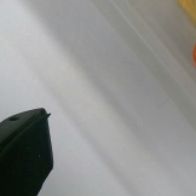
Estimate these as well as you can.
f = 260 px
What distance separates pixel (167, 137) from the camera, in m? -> 0.301 metres, roughly.
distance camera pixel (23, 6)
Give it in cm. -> About 35.9 centimetres.
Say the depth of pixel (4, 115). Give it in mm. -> I'd estimate 349 millimetres.
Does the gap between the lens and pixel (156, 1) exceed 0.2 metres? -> yep
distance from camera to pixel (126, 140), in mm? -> Depth: 312 millimetres.
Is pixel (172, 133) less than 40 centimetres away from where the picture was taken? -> yep
